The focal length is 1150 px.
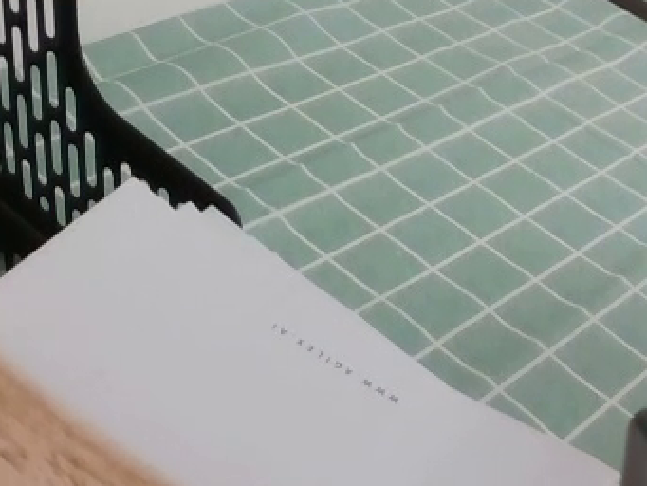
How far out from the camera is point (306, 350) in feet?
1.385

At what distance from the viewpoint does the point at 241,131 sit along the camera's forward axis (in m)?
0.717

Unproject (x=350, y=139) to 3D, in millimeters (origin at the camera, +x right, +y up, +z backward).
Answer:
(17, 66, -733)

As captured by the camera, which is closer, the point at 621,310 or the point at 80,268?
the point at 80,268

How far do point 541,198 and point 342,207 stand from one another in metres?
0.134

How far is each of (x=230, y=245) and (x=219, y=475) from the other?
11.3 centimetres

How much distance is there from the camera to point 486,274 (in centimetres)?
65.4

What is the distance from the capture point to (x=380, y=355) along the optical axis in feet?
1.408

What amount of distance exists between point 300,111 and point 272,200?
0.106 m

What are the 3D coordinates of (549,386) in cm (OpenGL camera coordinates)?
(11.4, -7.2, -59.2)

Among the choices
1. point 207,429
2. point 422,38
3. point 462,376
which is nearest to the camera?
point 207,429

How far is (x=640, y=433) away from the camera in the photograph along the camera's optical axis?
0.114m

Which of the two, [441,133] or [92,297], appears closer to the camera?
[92,297]

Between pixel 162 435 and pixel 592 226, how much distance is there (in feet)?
1.338

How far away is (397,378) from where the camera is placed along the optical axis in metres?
0.423

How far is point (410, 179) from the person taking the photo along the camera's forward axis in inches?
28.07

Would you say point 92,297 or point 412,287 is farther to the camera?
point 412,287

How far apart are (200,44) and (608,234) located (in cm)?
30.0

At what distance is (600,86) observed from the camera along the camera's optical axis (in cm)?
85.7

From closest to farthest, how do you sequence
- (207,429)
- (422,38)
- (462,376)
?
(207,429) < (462,376) < (422,38)

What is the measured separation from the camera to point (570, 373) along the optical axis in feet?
1.983

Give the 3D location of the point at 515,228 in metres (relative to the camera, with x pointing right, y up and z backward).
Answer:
(0.114, 0.009, -0.694)

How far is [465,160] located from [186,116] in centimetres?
18.0
